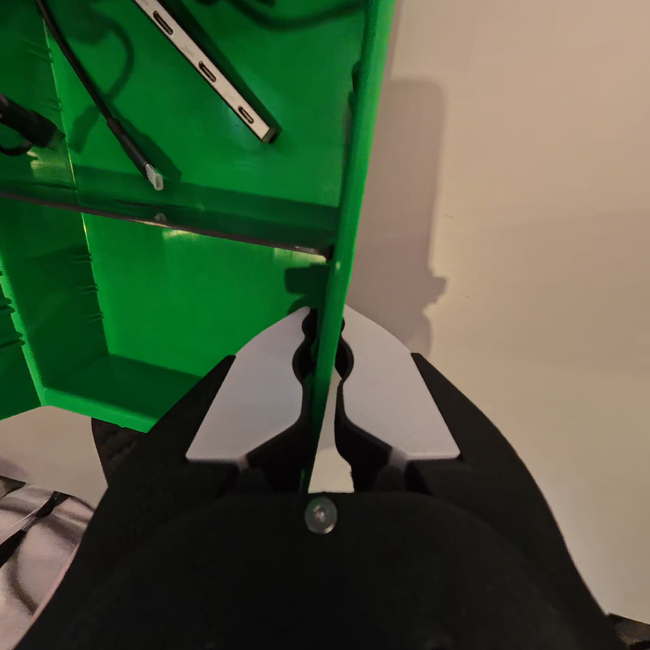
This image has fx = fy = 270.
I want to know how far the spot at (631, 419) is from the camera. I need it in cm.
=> About 17.0 centimeters.
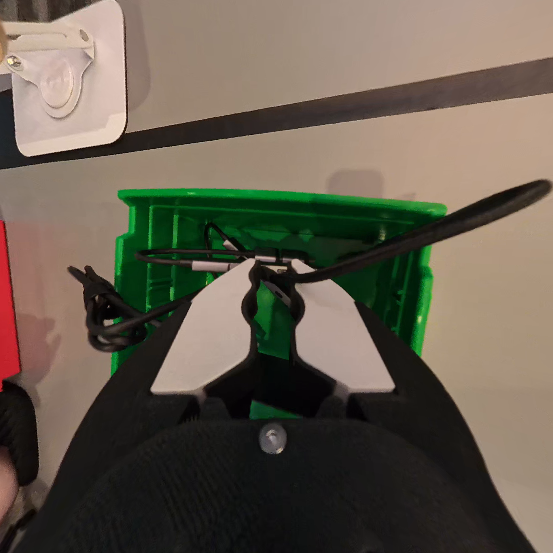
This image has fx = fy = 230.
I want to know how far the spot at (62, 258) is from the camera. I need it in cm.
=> About 35.4 centimeters.
